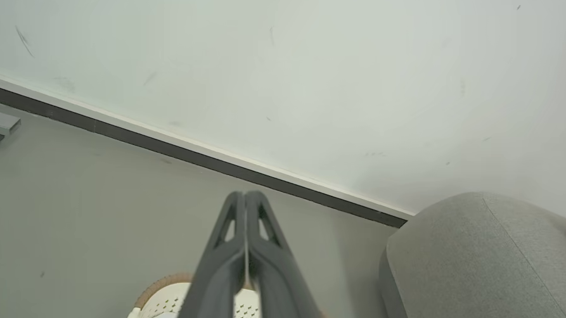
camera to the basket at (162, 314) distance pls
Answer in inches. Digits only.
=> 16.6
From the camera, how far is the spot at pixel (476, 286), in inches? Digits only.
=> 20.4
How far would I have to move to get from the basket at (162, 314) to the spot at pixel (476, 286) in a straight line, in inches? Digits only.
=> 19.3
